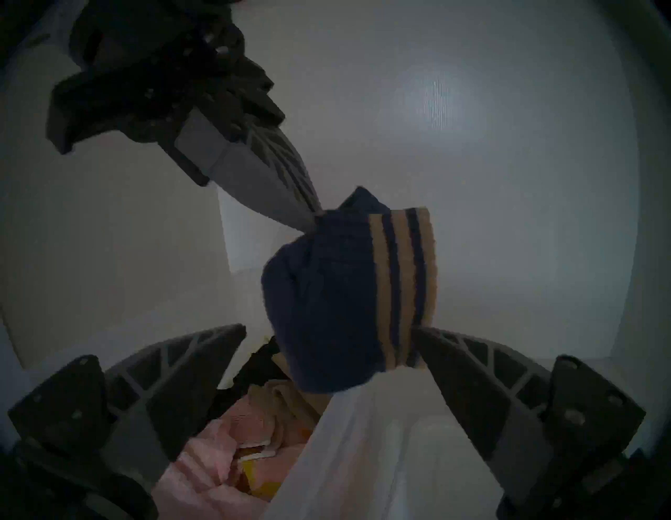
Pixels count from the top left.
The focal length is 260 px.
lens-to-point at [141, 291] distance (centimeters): 48.3
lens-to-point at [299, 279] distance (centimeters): 12.6
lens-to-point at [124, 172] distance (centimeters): 43.8
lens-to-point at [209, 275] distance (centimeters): 65.2
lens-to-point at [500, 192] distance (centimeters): 44.9
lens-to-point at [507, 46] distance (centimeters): 37.3
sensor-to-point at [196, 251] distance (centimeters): 61.3
